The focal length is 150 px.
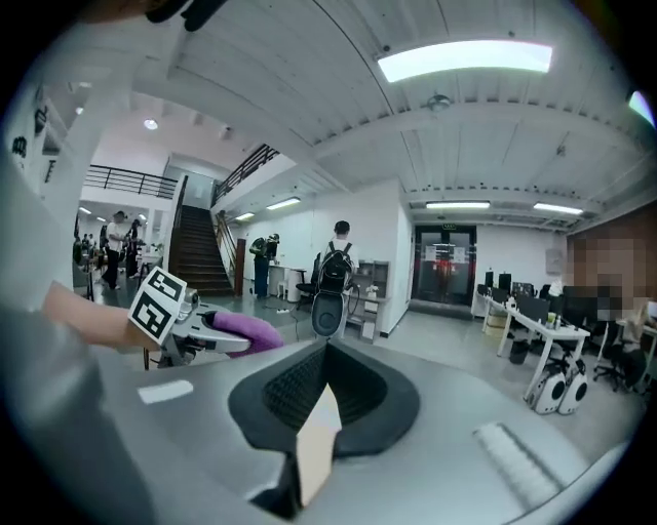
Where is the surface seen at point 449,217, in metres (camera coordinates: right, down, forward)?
(3.033, -1.151, 3.334)

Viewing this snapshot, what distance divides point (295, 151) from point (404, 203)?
225.1 centimetres

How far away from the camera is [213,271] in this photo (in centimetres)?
311.0

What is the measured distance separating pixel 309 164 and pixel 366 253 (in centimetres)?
170.6

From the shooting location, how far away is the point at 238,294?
3.00 meters

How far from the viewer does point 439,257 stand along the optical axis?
387.2 cm

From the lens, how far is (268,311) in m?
2.46

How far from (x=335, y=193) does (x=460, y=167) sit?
7.708ft

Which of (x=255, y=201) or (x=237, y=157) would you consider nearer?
(x=255, y=201)

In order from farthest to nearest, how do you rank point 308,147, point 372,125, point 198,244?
point 198,244, point 308,147, point 372,125

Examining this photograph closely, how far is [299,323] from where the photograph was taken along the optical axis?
218.4 centimetres

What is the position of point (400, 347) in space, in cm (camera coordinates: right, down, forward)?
(106.1, 127.8, 206.4)

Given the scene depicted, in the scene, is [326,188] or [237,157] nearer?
[326,188]

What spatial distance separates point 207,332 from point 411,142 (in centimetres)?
245.1

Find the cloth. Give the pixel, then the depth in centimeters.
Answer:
(246, 330), 22.5 centimeters

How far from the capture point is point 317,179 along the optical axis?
9.279 ft

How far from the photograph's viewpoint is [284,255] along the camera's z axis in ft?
13.09

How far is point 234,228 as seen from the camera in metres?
5.32
